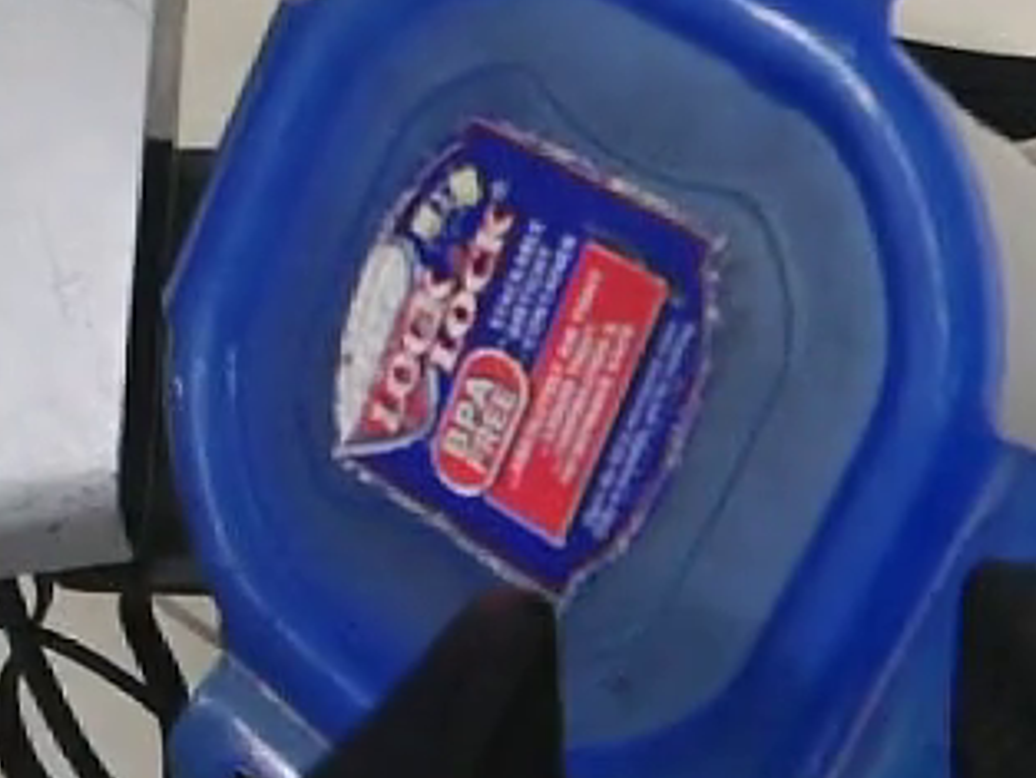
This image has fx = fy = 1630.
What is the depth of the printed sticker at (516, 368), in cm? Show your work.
Actual span ≈ 3.8 cm
Edge pixels: (436, 522), (612, 184)
Span in pixels = √((612 - 436)² + (522 - 184)²) = 381 px
Depth = focal length · actual span / span in pixels = 1630 · 3.8 / 381 = 16.3 cm
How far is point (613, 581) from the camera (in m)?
0.149
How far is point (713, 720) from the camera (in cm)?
14.4
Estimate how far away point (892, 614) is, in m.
0.137
